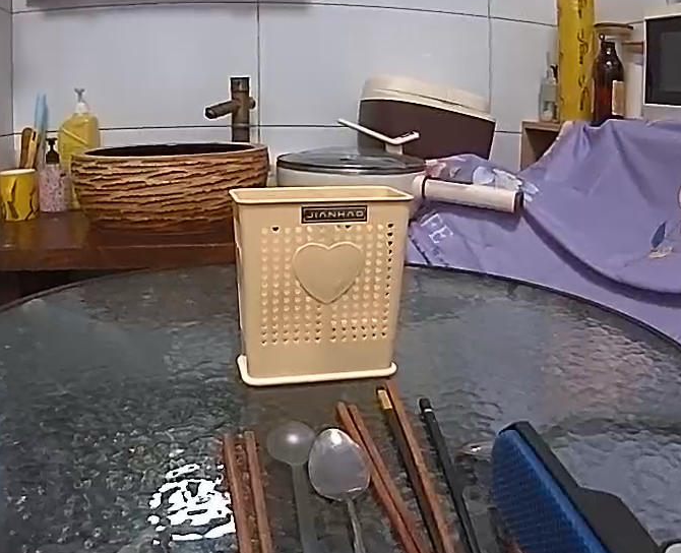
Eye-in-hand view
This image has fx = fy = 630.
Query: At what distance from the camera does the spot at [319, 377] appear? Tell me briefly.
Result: Looking through the camera, the spot at [319, 377] is about 52.3 centimetres away.
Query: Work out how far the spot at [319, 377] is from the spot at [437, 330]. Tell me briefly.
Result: The estimated distance from the spot at [437, 330] to the spot at [319, 377] is 18.4 centimetres.
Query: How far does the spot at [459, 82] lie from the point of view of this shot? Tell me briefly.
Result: The camera is separated from the spot at [459, 82] by 151.6 centimetres.
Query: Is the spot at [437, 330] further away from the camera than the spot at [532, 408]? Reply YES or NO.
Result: YES
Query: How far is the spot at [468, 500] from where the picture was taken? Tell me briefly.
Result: The spot at [468, 500] is at a depth of 36.1 centimetres.
